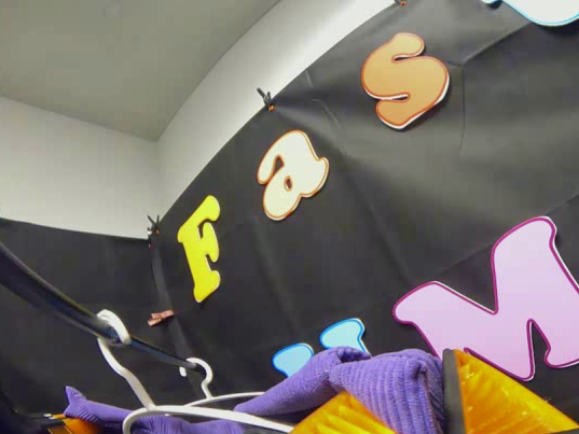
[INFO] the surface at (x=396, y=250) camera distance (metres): 0.606
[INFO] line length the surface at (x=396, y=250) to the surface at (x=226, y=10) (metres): 1.952
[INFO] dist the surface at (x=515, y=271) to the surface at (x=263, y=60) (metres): 1.665
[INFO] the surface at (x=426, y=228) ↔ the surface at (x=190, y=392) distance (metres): 0.960
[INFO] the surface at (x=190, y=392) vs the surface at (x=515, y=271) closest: surface at (x=515, y=271)
